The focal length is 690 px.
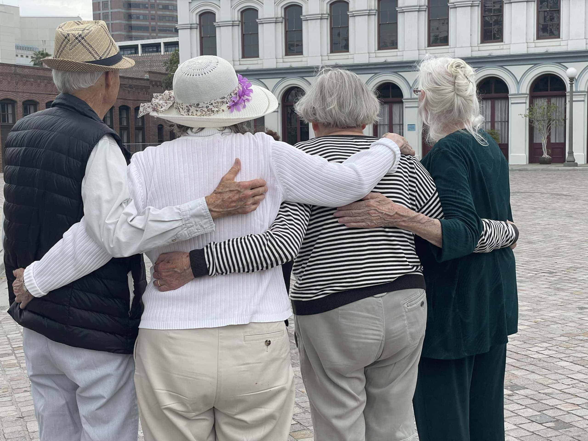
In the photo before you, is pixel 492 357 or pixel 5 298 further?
pixel 5 298

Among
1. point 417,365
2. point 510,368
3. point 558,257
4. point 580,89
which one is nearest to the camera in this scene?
point 417,365

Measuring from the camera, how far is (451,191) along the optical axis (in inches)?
105

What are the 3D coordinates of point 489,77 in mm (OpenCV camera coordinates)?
(8795, -6458, 31125)

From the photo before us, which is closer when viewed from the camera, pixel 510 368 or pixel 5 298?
pixel 510 368

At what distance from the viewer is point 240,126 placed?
2367 mm

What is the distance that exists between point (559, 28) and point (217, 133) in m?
31.0

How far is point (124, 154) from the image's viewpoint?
2.39 metres

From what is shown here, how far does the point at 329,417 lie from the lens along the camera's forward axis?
254 centimetres

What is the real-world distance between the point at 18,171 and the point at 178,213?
2.13 feet

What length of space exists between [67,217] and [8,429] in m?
2.20

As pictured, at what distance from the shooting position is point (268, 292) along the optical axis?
2322 millimetres

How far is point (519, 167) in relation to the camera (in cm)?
2820

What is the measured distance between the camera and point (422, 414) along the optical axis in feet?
9.65

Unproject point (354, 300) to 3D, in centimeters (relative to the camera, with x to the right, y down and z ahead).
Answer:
(21, 28, 244)

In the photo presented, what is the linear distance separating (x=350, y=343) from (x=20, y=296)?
3.81 ft

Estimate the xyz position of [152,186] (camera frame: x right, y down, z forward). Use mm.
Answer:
(-468, -112, 2279)

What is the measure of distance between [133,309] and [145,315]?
15cm

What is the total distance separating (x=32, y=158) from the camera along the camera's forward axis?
2369mm

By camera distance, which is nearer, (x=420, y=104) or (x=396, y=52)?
(x=420, y=104)

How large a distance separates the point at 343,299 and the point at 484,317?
71 centimetres

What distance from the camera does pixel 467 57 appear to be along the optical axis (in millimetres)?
30984

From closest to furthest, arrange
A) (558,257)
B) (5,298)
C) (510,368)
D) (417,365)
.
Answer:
(417,365) → (510,368) → (5,298) → (558,257)
